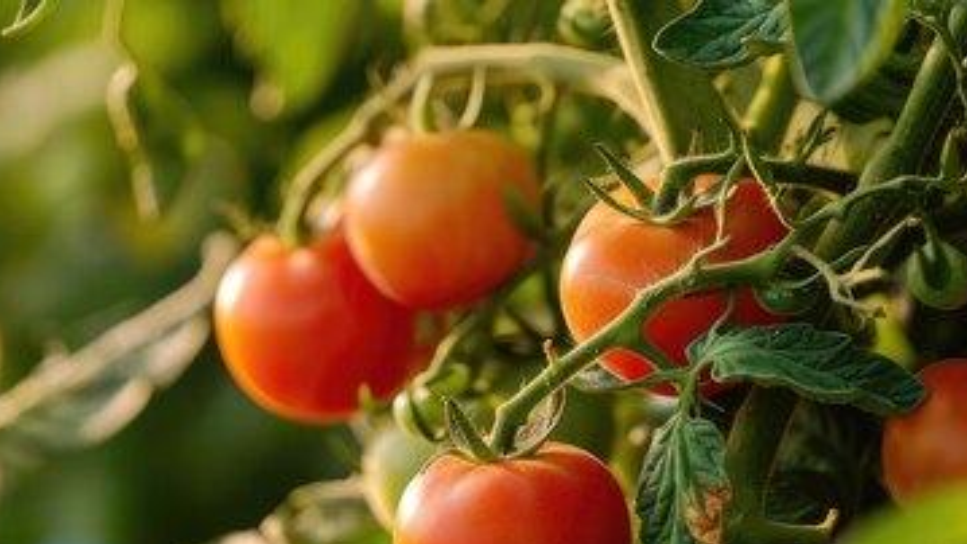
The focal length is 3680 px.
[request] gripper aperture needed for the tomato at pixel column 653, row 259?
[reply] about 5.9 centimeters
[request] How far is the green leaf at pixel column 809, row 364 from me, looking through this camera?
[reply] about 86.8 centimeters
[request] For this photo, is the tomato cluster at pixel column 375, row 273 or the tomato at pixel column 653, row 259 closer to the camera?
[reply] the tomato
